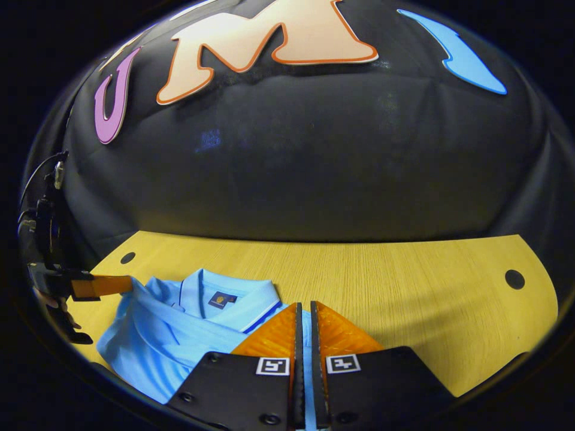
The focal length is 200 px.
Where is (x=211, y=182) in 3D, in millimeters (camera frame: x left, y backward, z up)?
(137, -318, 66)

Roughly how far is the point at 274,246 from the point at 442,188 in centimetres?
31.8

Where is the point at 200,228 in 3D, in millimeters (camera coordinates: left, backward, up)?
(192, -391, -32)

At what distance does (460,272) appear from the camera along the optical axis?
18.9cm

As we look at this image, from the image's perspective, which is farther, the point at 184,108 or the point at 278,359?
the point at 184,108

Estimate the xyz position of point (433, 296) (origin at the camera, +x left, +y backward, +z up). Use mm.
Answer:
(-190, -175, -121)

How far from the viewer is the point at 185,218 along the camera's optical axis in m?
0.38

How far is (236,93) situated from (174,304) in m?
0.37

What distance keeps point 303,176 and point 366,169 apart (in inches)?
3.61

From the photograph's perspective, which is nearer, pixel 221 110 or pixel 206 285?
pixel 221 110

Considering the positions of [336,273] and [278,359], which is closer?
[278,359]

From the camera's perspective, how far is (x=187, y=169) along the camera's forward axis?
31.2 cm

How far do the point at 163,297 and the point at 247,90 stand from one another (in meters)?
0.39

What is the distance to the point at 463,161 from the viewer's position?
192 millimetres

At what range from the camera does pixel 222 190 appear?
32.1cm

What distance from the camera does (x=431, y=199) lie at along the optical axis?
0.797 feet

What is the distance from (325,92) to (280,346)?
29.7 cm

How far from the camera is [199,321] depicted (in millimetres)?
188

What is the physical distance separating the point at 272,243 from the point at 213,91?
324mm

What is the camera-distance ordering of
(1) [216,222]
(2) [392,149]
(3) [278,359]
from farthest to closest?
(1) [216,222]
(2) [392,149]
(3) [278,359]

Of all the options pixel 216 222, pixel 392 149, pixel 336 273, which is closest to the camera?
pixel 392 149

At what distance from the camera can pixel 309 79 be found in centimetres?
19.6

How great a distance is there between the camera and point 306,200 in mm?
298
